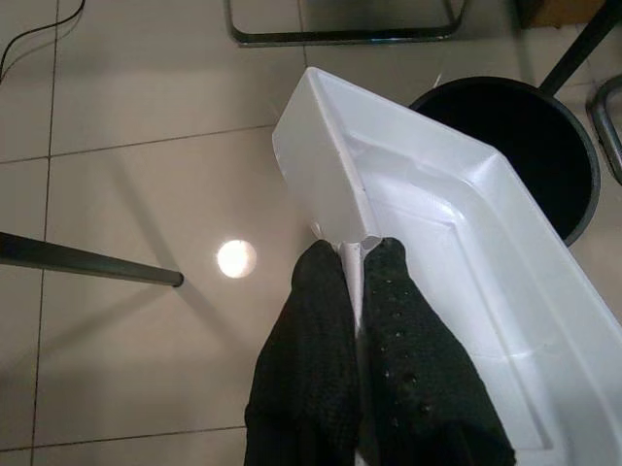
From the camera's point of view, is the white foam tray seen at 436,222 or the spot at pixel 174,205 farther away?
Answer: the spot at pixel 174,205
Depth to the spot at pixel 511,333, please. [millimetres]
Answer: 169 millimetres
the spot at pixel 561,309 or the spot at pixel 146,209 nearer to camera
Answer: the spot at pixel 561,309
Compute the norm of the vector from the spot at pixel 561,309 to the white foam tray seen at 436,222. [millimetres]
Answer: 65 millimetres
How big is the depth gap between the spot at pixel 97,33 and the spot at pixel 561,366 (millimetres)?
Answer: 750 millimetres
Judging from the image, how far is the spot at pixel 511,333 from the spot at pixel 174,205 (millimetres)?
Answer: 746 millimetres
